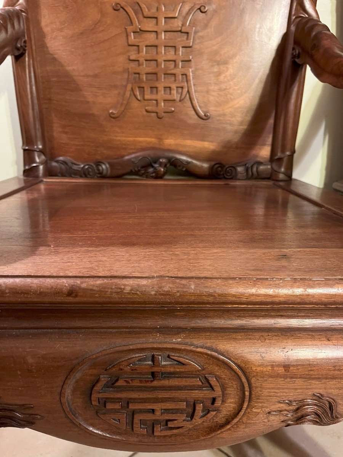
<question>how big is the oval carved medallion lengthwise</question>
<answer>Around 139 mm.</answer>
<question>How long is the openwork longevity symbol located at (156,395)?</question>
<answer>Around 98 mm.</answer>
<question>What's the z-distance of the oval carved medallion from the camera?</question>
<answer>Around 385 mm.</answer>
